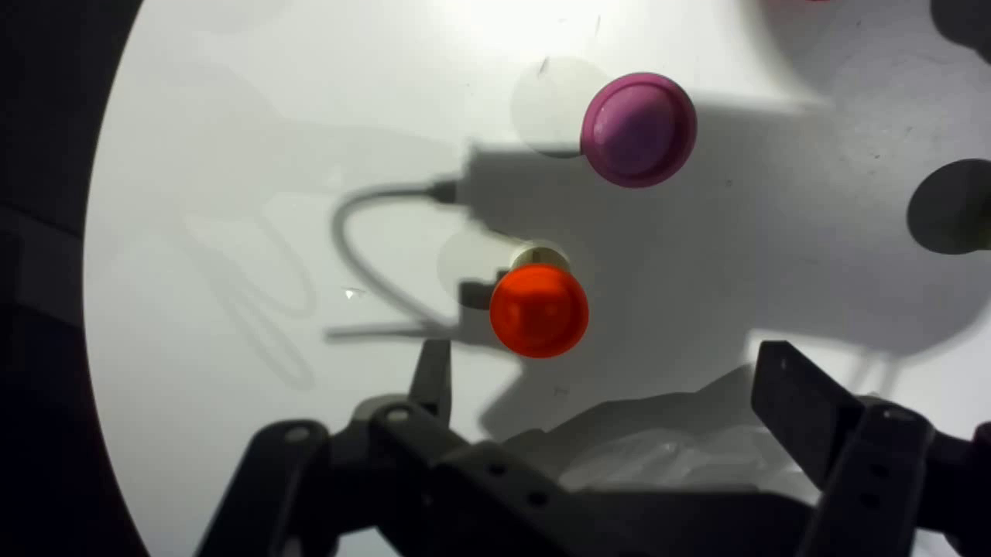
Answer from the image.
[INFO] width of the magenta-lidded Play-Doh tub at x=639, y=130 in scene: 51 millimetres
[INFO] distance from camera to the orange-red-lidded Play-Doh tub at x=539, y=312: 300 millimetres
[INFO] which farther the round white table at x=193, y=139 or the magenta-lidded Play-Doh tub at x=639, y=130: the round white table
